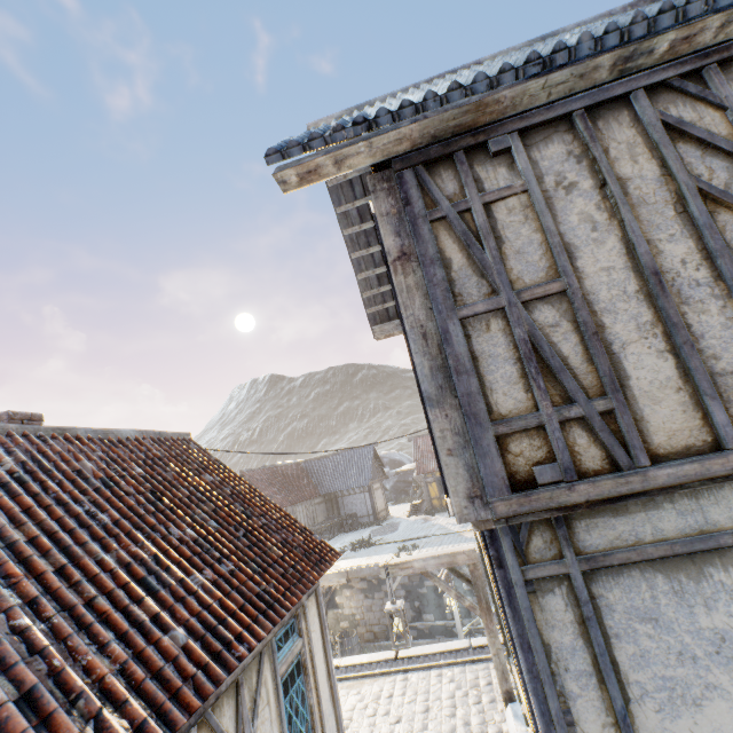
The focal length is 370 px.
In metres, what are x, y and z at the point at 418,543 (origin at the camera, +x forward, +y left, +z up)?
(19.41, -2.76, -9.37)

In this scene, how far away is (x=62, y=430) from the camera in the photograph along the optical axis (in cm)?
550

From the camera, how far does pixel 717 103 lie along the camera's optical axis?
9.02 ft

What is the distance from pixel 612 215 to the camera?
2768 mm

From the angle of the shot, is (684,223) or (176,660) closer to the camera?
(684,223)

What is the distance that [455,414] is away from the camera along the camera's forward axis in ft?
8.97

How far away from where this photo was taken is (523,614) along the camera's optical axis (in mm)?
2816

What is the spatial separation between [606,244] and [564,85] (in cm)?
126

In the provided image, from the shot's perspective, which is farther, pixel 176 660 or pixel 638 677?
pixel 176 660

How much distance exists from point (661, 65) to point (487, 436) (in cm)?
323

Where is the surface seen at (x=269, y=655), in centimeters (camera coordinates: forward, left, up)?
(423, 112, -334)

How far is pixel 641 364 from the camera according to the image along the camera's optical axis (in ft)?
8.25

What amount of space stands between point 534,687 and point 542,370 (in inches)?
93.3

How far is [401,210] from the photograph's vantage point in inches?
125

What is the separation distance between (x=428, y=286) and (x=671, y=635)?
309cm

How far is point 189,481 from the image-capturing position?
635cm

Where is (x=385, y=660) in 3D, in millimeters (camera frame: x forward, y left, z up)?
(8570, -442, -6870)

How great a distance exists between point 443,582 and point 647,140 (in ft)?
19.1

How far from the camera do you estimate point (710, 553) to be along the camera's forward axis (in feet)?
8.84

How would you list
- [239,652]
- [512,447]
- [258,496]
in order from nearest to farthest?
[512,447], [239,652], [258,496]

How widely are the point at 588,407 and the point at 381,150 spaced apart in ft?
8.27

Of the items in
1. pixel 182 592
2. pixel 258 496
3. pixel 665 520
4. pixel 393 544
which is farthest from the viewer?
pixel 393 544

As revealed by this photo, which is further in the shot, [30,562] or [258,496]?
[258,496]
